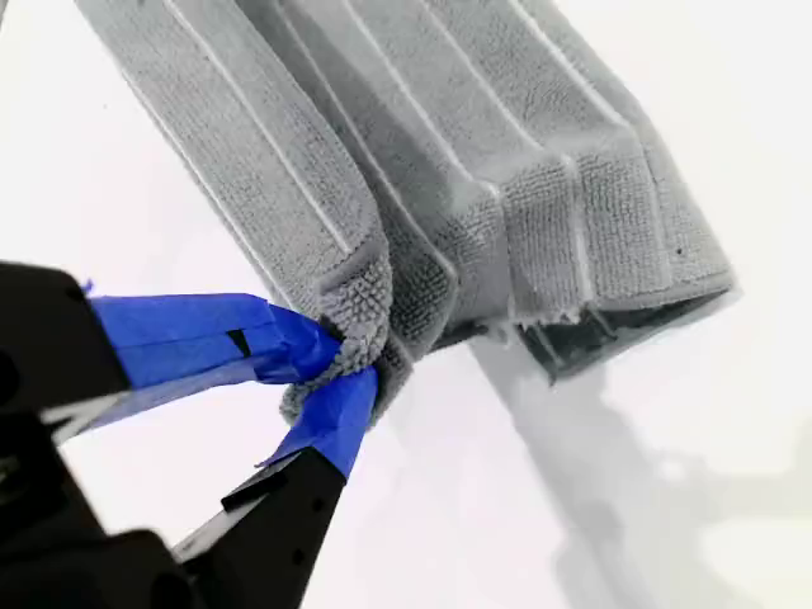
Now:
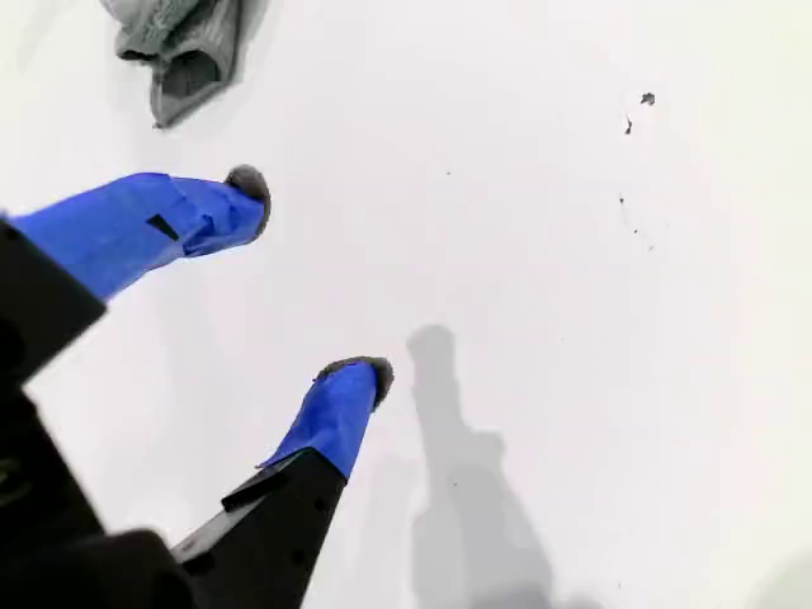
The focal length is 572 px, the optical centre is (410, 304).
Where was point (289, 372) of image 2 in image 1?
[686, 468]
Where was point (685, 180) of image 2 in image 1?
out of view
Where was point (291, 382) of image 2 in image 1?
[692, 479]
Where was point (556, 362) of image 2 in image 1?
out of view
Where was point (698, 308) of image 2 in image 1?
out of view
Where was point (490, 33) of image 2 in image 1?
out of view
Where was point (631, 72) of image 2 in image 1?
out of view
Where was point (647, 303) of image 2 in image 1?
out of view
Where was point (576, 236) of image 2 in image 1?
out of view
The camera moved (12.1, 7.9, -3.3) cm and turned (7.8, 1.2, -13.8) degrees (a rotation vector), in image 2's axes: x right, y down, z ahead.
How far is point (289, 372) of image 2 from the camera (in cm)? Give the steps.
In image 1: (686, 468)
Lens distortion: small
Without the rotation = (686, 468) rotated by (-7.8, -1.2, 13.8) degrees = (628, 618)
Shift in x = 628 - 289 = 339 px
Pixels from centre = 628 - 410 = 218 px
Depth = (focal length × move right - pixels from centre × move ahead) / shift = (572 × 12.1 - 218 × (-3.3)) / 339 = (6921.2 - (-719.4)) / 339 = 7640.6 / 339 = 22.5 cm
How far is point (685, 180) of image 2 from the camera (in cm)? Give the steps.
In image 1: out of view, so can't triangulate
Depth by eye ≈ 14.2 cm
